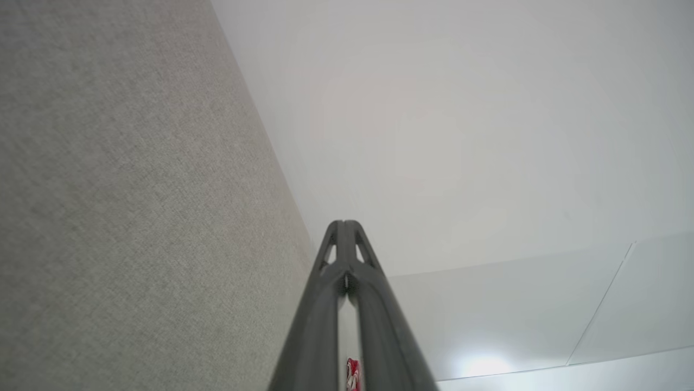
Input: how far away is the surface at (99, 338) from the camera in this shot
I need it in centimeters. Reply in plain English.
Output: From where the picture was taken, the surface at (99, 338) is about 13.3 cm away.
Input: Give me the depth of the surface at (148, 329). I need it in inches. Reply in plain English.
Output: The camera sees the surface at (148, 329) at a depth of 6.3 in.
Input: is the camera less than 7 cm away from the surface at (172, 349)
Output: no
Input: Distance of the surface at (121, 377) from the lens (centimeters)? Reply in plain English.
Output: The camera is separated from the surface at (121, 377) by 14.0 cm.
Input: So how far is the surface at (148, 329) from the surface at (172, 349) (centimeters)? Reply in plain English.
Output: The real-world distance between the surface at (148, 329) and the surface at (172, 349) is approximately 2.5 cm.
